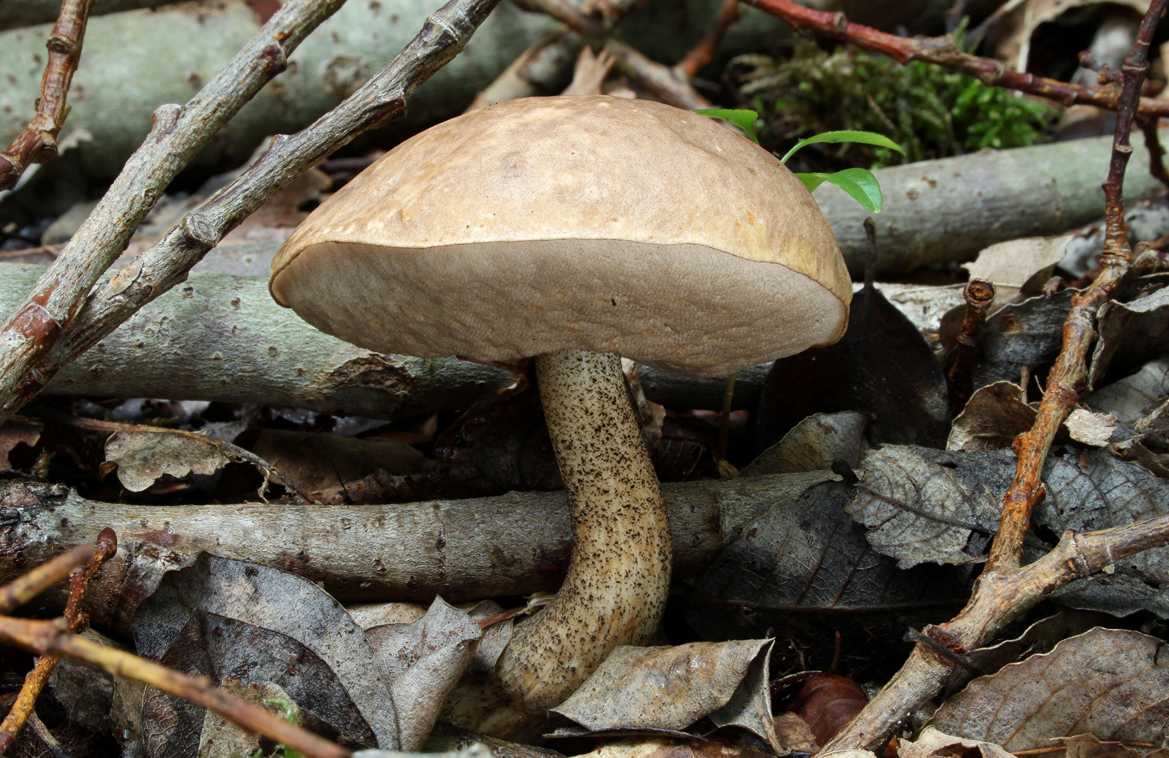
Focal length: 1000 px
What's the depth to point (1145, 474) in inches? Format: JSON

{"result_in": 6.9}

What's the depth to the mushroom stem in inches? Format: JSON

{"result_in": 7.3}

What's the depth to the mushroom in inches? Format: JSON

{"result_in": 6.3}

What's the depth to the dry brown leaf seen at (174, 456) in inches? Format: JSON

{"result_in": 8.1}

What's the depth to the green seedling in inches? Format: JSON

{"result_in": 7.4}

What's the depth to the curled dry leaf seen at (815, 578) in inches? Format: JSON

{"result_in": 7.1}

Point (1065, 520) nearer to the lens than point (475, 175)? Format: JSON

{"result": false}

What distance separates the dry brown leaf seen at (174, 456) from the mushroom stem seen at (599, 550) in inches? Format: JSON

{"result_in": 3.5}

